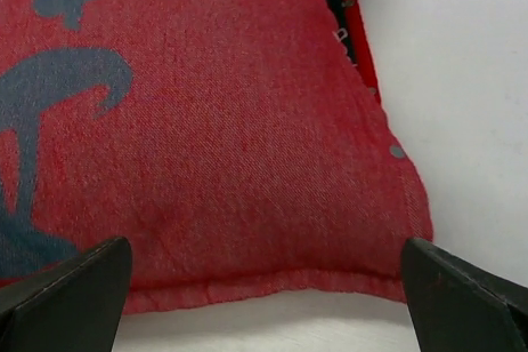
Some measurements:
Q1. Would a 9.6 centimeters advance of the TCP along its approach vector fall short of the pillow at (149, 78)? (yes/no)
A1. yes

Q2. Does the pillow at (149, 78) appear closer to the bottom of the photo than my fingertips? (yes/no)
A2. no

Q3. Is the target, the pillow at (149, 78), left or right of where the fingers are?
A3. left

